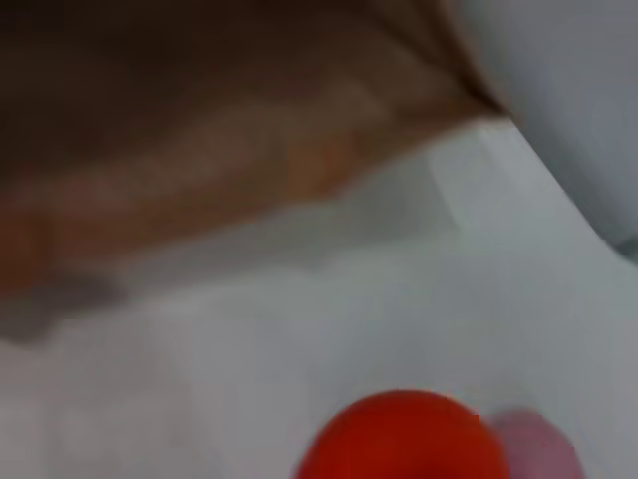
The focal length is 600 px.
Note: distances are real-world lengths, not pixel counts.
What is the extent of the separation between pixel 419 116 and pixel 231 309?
0.585 ft

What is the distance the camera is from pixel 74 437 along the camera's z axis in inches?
11.15

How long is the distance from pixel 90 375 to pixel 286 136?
170 millimetres

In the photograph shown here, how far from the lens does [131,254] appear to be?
31.8 cm

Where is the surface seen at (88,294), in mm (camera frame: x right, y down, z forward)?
(-121, 28, 309)

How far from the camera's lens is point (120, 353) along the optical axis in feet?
1.00

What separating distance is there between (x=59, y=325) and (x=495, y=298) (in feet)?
0.82

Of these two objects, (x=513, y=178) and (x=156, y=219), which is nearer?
(x=156, y=219)

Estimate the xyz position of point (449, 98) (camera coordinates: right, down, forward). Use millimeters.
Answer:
(83, -96, 407)

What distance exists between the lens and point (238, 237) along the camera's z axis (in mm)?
344

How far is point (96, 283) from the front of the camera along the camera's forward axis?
312mm

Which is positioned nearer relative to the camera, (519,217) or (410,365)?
(410,365)

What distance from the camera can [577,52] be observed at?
1.364ft

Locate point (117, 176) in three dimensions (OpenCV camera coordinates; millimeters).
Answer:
(-110, -34, 321)

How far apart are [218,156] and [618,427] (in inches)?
11.28

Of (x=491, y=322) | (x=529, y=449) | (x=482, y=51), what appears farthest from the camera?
(x=482, y=51)

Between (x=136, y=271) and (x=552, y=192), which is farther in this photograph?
(x=552, y=192)

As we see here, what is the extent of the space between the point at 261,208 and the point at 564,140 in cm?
24.5

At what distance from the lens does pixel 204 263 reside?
333 millimetres

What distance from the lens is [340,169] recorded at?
36.9 cm

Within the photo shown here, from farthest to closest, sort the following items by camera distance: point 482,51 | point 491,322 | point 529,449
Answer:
1. point 482,51
2. point 491,322
3. point 529,449

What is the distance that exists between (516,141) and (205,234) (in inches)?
9.37

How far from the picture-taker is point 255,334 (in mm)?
326
